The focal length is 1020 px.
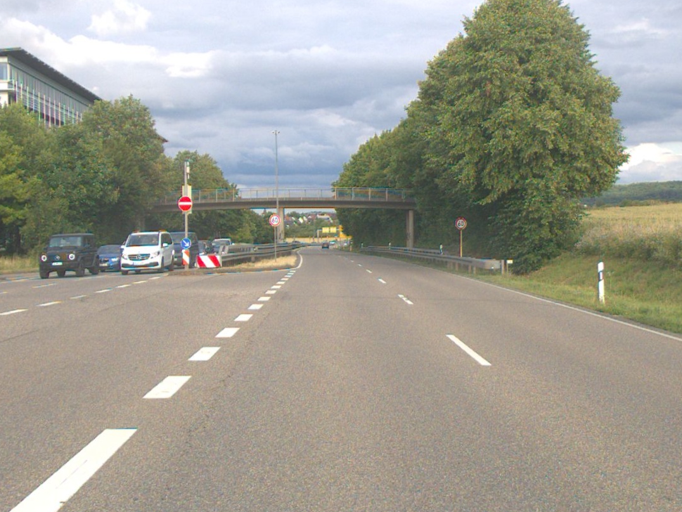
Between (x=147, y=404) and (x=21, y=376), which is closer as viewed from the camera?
(x=147, y=404)

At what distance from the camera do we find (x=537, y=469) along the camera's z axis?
6.90 m

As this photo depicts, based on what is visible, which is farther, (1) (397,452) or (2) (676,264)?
(2) (676,264)

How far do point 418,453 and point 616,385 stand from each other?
427 centimetres

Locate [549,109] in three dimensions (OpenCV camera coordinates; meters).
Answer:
(9.84, -6.60, 48.18)

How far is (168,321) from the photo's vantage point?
19.0 meters

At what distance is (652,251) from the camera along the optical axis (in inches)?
1363

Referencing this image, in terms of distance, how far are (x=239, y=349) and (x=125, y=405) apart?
186 inches

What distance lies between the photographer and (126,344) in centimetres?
1505

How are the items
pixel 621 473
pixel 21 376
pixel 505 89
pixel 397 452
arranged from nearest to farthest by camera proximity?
pixel 621 473, pixel 397 452, pixel 21 376, pixel 505 89

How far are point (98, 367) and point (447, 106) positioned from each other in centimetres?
3787

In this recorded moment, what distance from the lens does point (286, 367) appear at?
12.2 m

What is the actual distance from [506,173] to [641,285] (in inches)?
634

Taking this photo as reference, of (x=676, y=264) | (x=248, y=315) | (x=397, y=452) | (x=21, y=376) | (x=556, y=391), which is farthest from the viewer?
(x=676, y=264)

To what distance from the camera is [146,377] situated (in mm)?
11304

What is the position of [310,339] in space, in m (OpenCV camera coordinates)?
(-0.46, 1.21, 15.63)

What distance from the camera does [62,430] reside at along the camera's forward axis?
8.25 metres

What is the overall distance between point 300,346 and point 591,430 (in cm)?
680

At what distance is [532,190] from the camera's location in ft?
151

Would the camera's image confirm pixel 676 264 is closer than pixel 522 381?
No

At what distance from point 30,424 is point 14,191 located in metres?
73.7

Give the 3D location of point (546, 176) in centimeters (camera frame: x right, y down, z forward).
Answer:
(928, -341, 4613)

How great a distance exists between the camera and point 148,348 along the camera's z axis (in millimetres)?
14434
